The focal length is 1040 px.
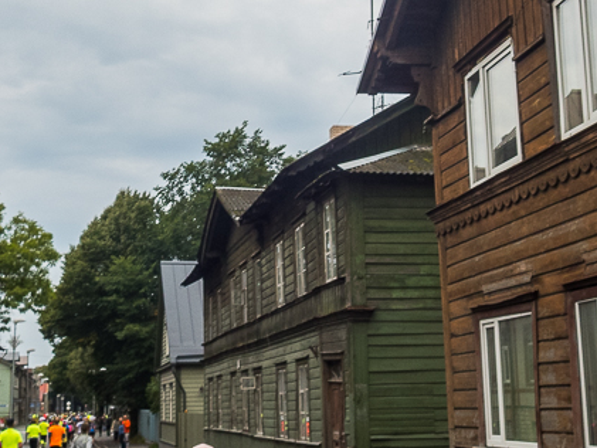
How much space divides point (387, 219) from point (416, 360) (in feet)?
9.12

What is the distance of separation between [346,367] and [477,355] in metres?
7.17

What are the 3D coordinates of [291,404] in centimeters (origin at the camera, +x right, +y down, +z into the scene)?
(-16, 429, 2461)

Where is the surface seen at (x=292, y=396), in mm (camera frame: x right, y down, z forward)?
(-130, 4074, 24549)

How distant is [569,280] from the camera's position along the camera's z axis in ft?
33.7

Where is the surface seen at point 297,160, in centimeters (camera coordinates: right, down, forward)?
(-3, -138, 2269)

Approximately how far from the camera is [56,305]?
6243 cm

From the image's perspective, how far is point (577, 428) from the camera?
10.2 meters

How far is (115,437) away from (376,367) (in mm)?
46689

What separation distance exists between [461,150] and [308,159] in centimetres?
878

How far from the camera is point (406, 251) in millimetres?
20145

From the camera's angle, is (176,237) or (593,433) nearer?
(593,433)

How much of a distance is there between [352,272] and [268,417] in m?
8.40

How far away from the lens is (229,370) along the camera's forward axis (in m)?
33.8

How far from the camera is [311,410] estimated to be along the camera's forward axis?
22.2 meters

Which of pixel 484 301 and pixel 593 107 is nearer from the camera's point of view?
pixel 593 107

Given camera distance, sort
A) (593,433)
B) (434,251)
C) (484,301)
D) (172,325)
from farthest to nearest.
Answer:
1. (172,325)
2. (434,251)
3. (484,301)
4. (593,433)

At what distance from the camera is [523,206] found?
11.4 metres

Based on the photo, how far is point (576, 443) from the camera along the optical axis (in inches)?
403

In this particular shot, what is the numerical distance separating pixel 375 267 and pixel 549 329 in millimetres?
9214

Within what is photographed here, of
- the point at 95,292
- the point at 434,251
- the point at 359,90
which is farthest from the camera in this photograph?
the point at 95,292

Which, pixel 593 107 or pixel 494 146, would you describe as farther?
pixel 494 146

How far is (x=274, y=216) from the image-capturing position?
26969 millimetres
